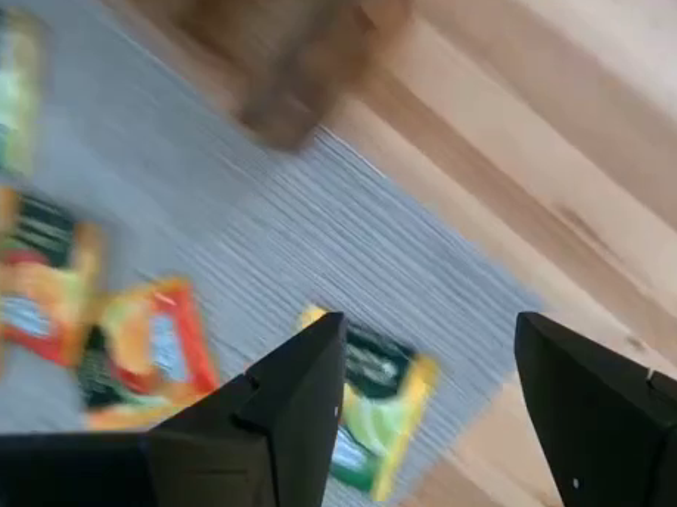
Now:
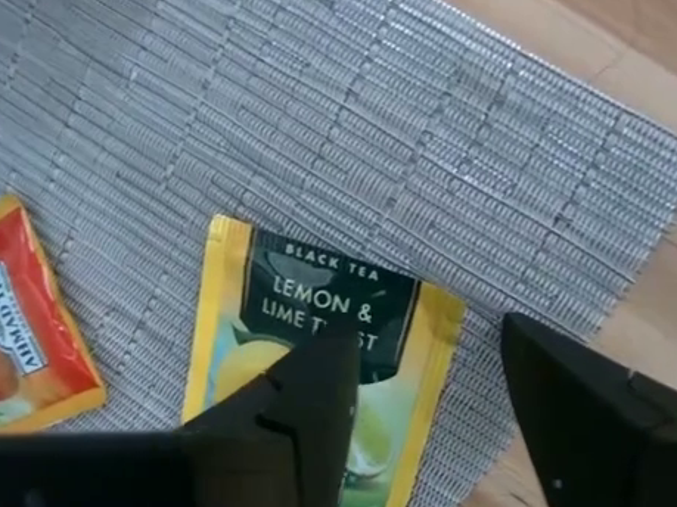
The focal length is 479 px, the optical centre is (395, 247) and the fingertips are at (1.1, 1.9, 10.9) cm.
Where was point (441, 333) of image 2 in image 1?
[426, 379]
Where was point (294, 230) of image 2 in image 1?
[355, 320]
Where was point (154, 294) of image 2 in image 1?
[262, 343]
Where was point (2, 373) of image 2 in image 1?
[152, 380]
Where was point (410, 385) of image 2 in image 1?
[406, 404]
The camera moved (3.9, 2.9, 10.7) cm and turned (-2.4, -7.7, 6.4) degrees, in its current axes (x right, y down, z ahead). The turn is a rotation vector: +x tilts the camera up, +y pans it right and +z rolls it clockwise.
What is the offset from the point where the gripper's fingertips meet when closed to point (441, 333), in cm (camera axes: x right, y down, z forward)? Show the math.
Same point in image 1: (426, 379)
Lens distortion: small
Corrected for the turn = (426, 379) rotated by (2.4, 7.7, -6.4) degrees = (504, 352)
Disparity in x = 504 − 441 = 63 px
Pixels from centre = 504 − 395 = 109 px
Depth = (focal length × move right − pixels from centre × move ahead) ÷ disparity = (479 × 3.9 − 109 × 10.7) ÷ 63 = (1868.1 − 1166.3) ÷ 63 = 701.8 ÷ 63 = 11.1 cm
Right of the camera = (x − centre x) × depth ÷ focal length = (441 − 395) × 11.1 ÷ 479 = 1.1 cm
Down from the camera = (y − centre y) × depth ÷ focal length = (333 − 247) × 11.1 ÷ 479 = 2.0 cm
Offset = (right, down, depth) − fingertips = (1.1, 2.0, 11.1) − (1.1, 1.9, 10.9) = (0.0, 0.1, 0.2) cm
Between the fingers? yes
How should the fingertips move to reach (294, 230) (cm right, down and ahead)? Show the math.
Same point in image 1: (355, 320)
Lens distortion: small
Corrected for the turn = (355, 320) rotated by (2.4, 7.7, -6.4) degrees = (427, 300)
Disparity in x = 427 − 294 = 133 px
Pixels from centre = 427 − 395 = 32 px
Depth = (focal length × move right − pixels from centre × move ahead) ÷ disparity = (479 × 3.9 − 32 × 10.7) ÷ 133 = (1868.1 − 342.4) ÷ 133 = 1525.7 ÷ 133 = 11.5 cm
Right of the camera = (x − centre x) × depth ÷ focal length = (294 − 395) × 11.5 ÷ 479 = -2.4 cm
Down from the camera = (y − centre y) × depth ÷ focal length = (230 − 247) × 11.5 ÷ 479 = -0.4 cm
Offset = (right, down, depth) − fingertips = (-2.4, -0.4, 11.5) − (1.1, 1.9, 10.9) = (-3.5, -2.3, 0.6) cm
Between the fingers? no
